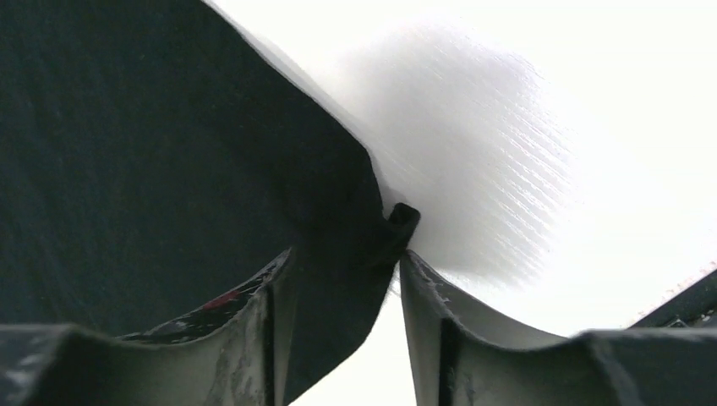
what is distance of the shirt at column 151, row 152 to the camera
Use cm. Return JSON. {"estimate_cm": 17.4}
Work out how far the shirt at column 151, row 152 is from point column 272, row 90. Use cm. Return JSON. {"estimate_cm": 7.4}
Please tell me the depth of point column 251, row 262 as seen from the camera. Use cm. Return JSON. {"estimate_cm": 17.6}
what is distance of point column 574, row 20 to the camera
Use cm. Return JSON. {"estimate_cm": 10.8}
